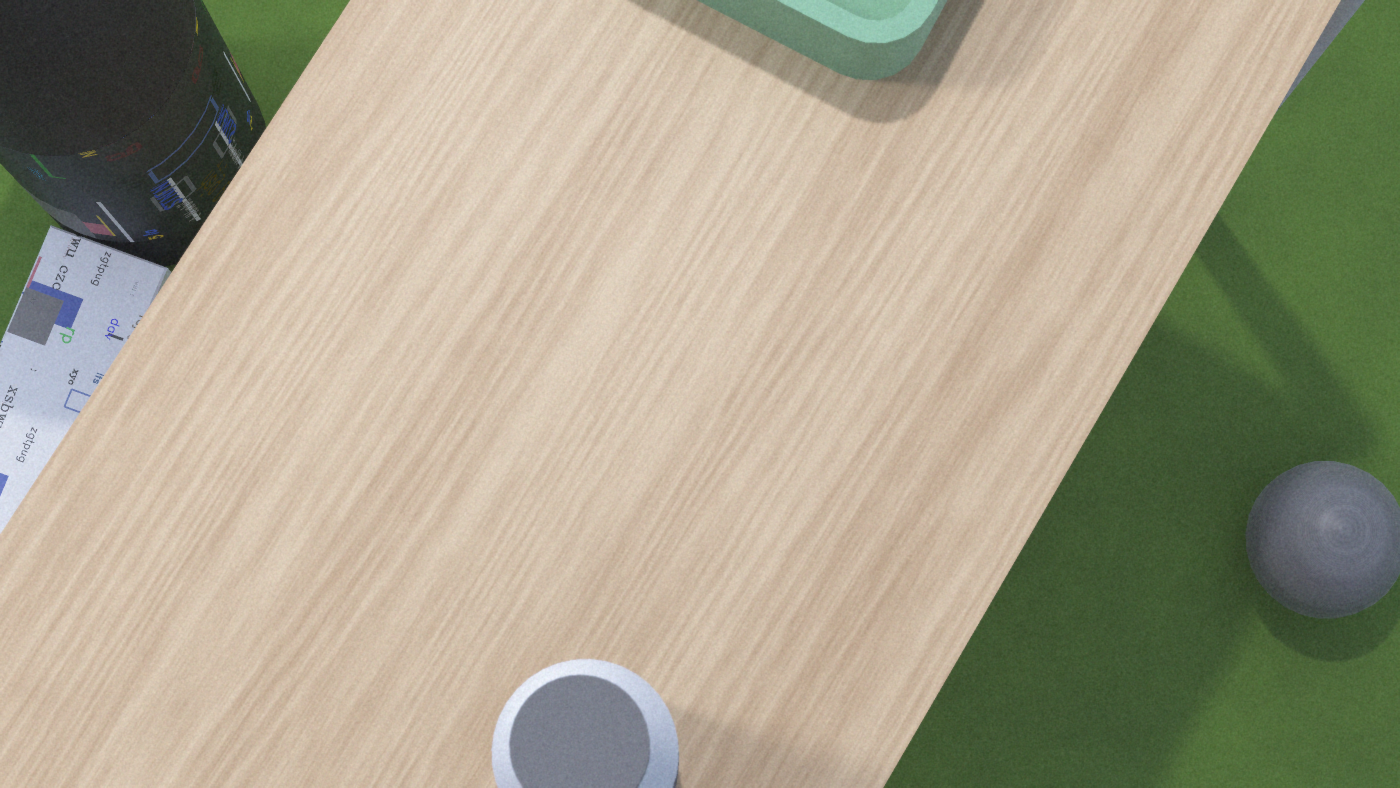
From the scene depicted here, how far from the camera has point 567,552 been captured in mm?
683

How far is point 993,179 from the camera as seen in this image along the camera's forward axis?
0.703 metres

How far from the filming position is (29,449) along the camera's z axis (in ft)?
3.041

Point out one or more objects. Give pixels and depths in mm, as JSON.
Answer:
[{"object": "ball", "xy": [1325, 539], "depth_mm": 909}]

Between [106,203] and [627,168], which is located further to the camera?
[106,203]

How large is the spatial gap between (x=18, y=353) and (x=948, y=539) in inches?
15.78

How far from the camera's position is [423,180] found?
0.701 m

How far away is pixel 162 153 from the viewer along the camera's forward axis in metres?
0.862

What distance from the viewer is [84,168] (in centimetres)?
84.3

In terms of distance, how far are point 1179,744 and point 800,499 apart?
32.0 centimetres

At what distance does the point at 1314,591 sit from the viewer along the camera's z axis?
916 mm

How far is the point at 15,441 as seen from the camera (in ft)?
3.043

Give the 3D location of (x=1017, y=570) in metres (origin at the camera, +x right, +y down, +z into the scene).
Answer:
(0.117, 0.065, 0.962)

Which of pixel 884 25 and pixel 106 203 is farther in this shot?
pixel 106 203

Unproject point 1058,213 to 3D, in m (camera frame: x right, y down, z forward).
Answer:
(0.097, -0.049, 0.701)

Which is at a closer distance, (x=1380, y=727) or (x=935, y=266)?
(x=935, y=266)

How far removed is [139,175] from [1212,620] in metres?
0.418

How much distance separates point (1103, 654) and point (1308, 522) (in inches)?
3.69
